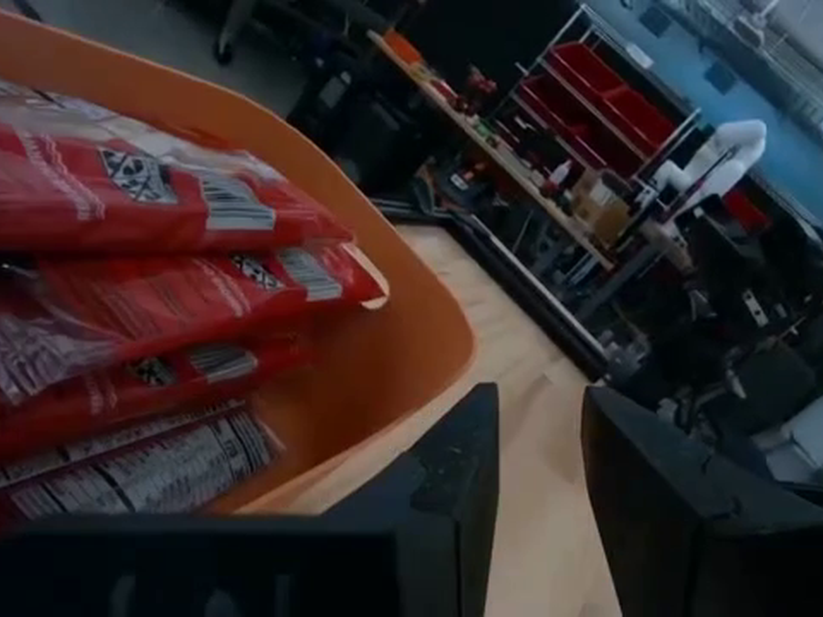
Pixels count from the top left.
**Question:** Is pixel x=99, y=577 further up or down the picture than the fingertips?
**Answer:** down

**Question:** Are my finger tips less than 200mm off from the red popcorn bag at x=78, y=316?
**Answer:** yes

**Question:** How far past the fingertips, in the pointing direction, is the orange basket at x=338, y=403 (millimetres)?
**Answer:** 164mm

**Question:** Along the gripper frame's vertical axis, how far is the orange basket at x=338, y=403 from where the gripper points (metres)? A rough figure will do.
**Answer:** 0.09m down

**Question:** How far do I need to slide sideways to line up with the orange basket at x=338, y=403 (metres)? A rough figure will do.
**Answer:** 0.09m to the left

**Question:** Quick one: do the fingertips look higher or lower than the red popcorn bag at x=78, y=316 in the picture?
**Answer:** lower

